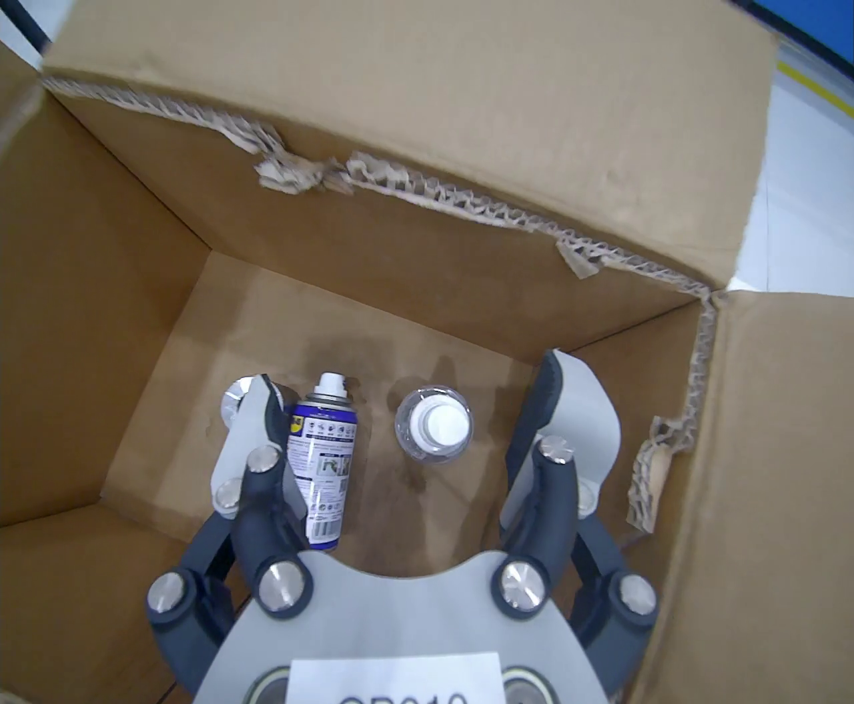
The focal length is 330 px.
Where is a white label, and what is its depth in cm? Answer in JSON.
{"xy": [398, 681], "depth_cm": 4.7}
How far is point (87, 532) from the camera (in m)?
0.194
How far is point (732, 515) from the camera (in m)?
0.100
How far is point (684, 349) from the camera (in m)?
0.122
